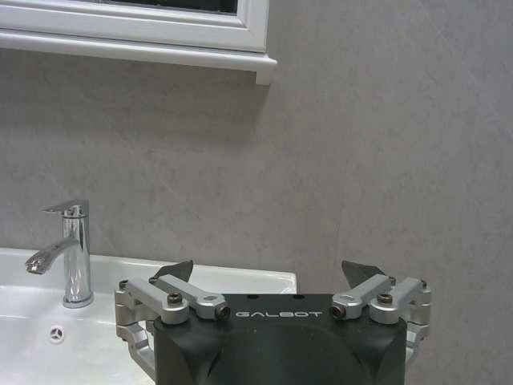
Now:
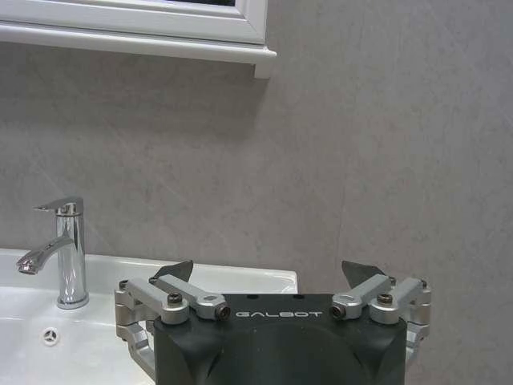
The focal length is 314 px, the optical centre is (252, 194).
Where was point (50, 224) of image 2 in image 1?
[57, 226]
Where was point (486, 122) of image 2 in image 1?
[483, 128]
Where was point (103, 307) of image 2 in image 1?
[107, 306]
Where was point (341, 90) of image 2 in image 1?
[340, 96]
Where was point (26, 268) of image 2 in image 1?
[34, 268]
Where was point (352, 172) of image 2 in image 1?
[351, 176]
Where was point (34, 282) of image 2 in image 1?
[41, 282]
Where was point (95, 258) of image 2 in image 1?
[100, 259]
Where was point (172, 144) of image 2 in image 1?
[175, 148]
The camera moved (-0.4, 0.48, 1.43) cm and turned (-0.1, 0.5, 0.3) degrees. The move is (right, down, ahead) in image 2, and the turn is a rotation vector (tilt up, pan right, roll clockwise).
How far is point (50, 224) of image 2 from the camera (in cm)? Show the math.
Same point in image 1: (57, 226)
Lens distortion: small
With the camera's turn undone = (57, 226) rotated by (0.1, -0.5, -0.3) degrees = (53, 227)
Parallax in x = 53 − 50 = 3 px, too small to triangulate
Estimated depth ≈ 61.1 cm
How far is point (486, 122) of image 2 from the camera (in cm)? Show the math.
Same point in image 1: (483, 128)
Lens distortion: small
With the camera's turn undone = (483, 128) rotated by (0.1, -0.5, -0.3) degrees = (479, 127)
Parallax in x = 479 − 486 = -7 px, too small to triangulate
Estimated depth ≈ 60.2 cm
